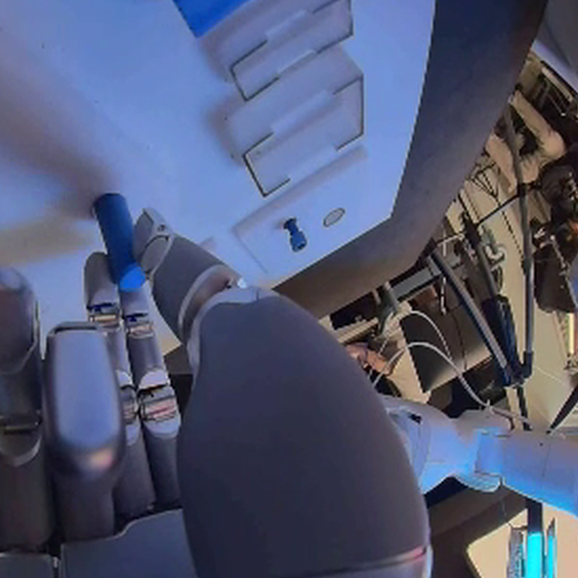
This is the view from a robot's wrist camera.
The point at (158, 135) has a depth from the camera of 11.8 cm.
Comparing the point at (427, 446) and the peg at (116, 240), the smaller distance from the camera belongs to the peg at (116, 240).
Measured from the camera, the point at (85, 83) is 7.8 cm away.
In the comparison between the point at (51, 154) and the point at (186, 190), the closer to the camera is the point at (51, 154).
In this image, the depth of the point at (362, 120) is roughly 15.0 cm.
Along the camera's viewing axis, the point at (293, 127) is 13.7 cm out.
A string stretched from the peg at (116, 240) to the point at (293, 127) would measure 9.6 cm.
